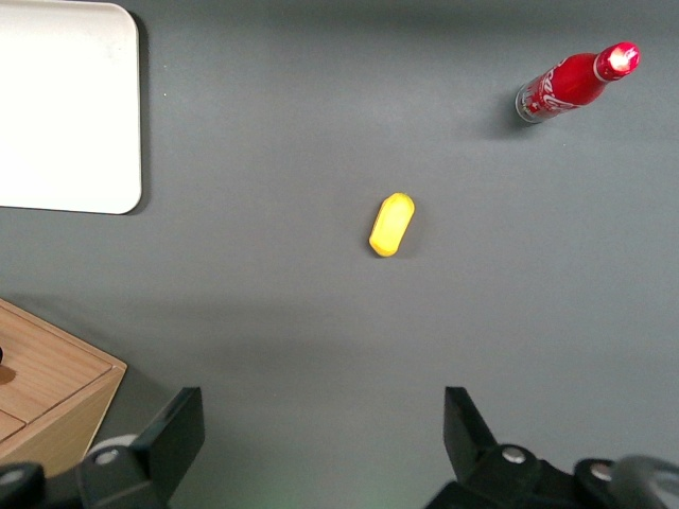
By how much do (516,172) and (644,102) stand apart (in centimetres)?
17.9

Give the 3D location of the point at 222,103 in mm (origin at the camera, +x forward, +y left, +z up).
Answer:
(534, 160, 199)

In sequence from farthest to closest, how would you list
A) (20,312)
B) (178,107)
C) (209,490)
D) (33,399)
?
(209,490), (20,312), (178,107), (33,399)

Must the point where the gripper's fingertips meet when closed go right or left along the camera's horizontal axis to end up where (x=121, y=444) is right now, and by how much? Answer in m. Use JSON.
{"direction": "left", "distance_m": 0.051}

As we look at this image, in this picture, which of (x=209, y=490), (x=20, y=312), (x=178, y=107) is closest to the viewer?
(x=178, y=107)

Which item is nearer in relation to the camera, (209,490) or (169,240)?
(169,240)

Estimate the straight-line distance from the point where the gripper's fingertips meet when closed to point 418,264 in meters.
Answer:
0.42

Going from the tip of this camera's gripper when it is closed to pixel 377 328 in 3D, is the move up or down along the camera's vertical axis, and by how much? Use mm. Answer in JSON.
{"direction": "down", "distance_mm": 49}

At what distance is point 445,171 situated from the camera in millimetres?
537

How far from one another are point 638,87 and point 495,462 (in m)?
0.60

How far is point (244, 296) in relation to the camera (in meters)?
0.58

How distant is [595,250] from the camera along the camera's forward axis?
0.55 m

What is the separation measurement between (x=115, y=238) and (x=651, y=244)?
2.409 feet

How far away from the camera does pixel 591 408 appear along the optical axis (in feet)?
1.92

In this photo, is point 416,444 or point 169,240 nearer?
point 169,240

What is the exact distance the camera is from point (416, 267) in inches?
22.03

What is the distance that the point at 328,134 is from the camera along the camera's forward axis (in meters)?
0.54

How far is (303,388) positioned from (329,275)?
0.17 m

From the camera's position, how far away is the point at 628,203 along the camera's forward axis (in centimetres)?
53.5

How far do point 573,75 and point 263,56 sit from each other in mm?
360

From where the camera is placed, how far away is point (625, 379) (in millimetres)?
576

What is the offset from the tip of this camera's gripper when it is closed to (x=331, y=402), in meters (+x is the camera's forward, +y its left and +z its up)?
(0.442, 0.009, -0.162)

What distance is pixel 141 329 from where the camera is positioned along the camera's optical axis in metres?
0.59

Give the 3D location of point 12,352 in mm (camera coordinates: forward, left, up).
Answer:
(504, 413, -121)

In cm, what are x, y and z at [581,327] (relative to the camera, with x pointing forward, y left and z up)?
(56.5, -33.1, -10.0)

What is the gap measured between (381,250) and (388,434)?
282 millimetres

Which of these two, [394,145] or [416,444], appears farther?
[416,444]
